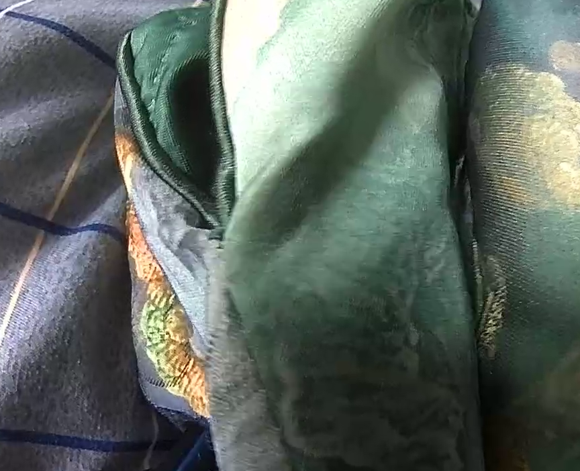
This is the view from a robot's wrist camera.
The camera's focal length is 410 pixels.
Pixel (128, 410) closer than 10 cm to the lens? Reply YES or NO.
YES
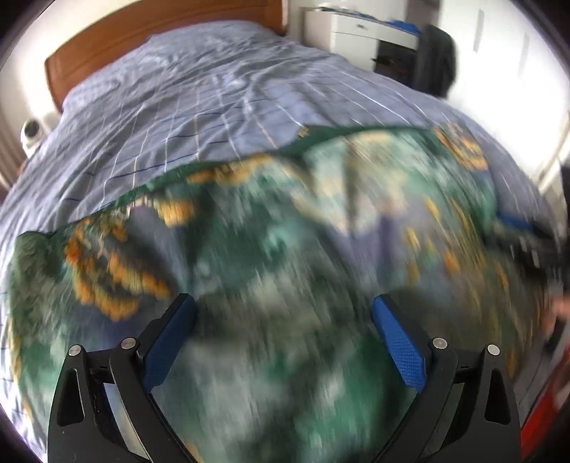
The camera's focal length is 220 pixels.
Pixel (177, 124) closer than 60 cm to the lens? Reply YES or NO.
YES
